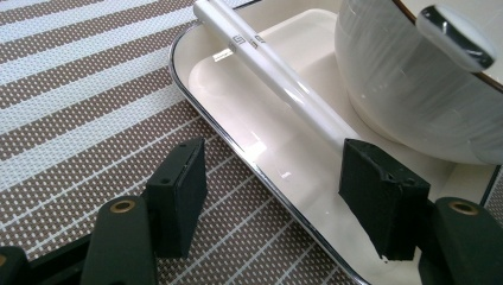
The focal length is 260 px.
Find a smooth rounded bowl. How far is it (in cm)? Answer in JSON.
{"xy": [416, 89], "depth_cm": 8.4}
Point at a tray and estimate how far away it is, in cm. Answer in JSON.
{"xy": [249, 89], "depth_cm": 13.3}
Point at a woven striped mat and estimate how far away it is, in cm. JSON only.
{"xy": [76, 83], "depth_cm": 11.5}
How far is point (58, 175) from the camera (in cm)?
9.7
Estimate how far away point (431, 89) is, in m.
0.081
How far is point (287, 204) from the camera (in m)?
0.095
